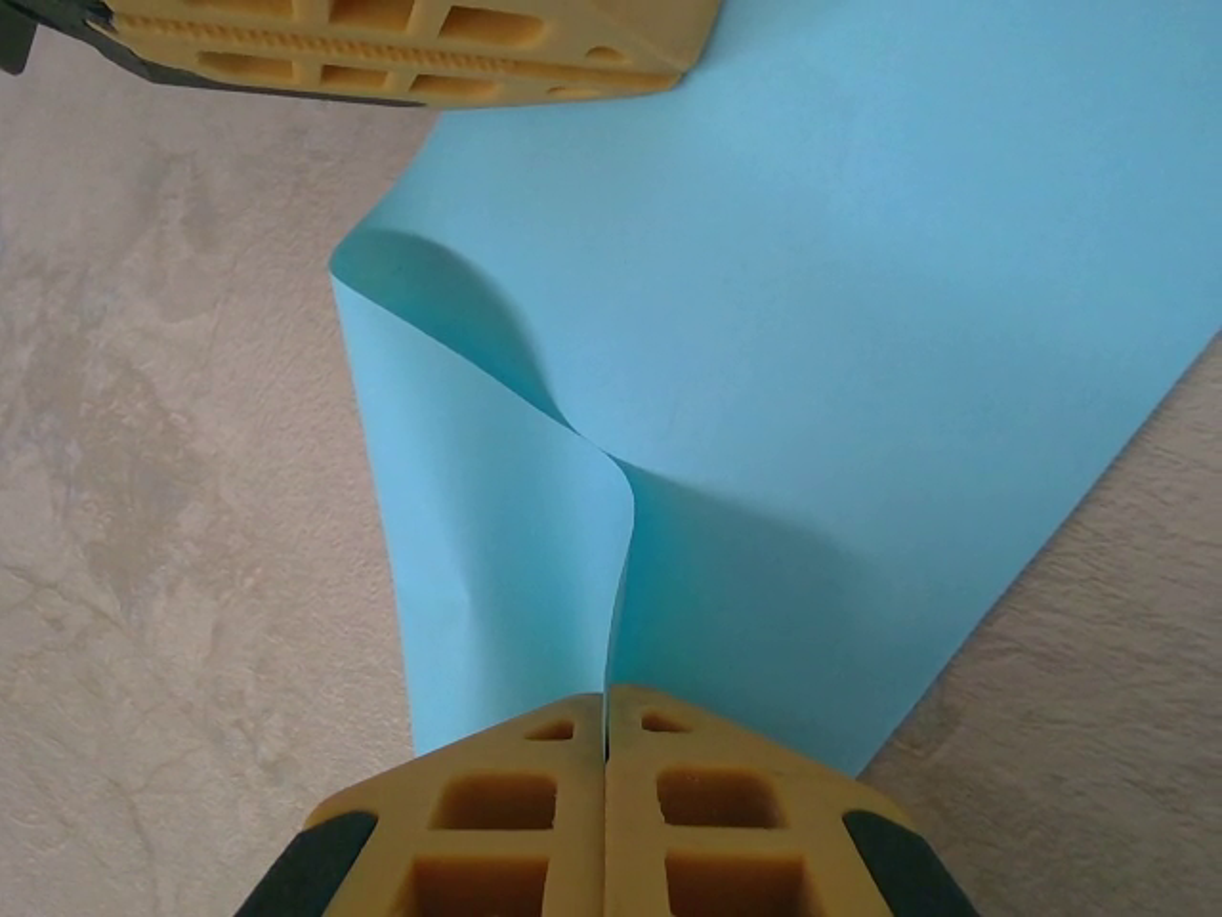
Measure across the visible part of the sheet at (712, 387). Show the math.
True size: about 10.4 cm
Edges: (356, 387), (1173, 387)
Size in the image = 1173 - 356 = 817 px
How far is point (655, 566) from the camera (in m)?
0.09
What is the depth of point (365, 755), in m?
0.12
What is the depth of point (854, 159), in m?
0.09
